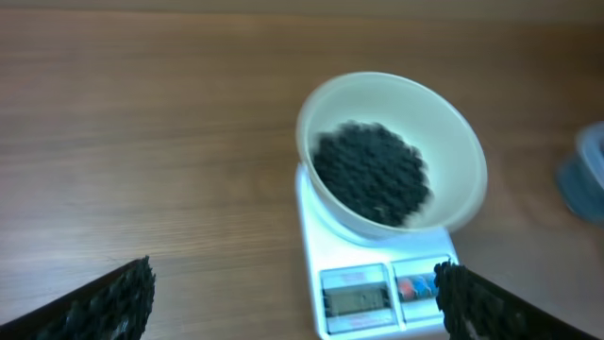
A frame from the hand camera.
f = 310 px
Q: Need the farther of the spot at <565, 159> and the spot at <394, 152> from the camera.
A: the spot at <565, 159>
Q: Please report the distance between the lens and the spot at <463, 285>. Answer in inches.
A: 3.4 inches
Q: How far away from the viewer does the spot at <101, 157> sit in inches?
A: 13.5 inches
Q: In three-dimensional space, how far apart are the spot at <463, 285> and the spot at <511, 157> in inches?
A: 16.3 inches
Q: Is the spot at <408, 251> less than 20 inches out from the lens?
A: yep
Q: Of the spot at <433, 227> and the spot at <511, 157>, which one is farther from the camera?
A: the spot at <511, 157>
